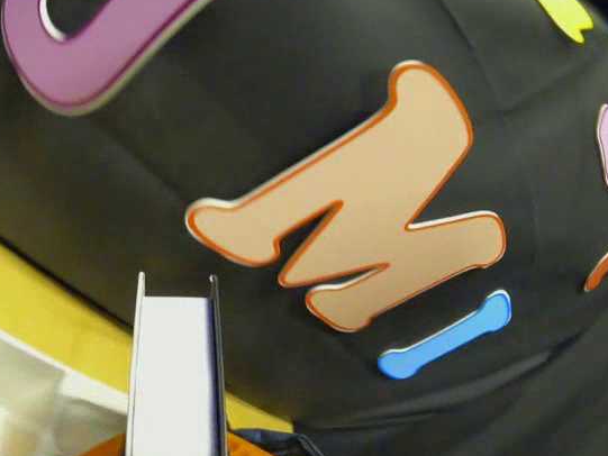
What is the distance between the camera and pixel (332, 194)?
~33.9 cm
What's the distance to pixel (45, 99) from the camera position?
~24.5 cm
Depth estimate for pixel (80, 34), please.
~20.6 cm
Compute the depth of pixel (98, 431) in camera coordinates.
~23.3 cm
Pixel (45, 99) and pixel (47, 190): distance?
~13.5 cm
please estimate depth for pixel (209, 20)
~23.9 cm
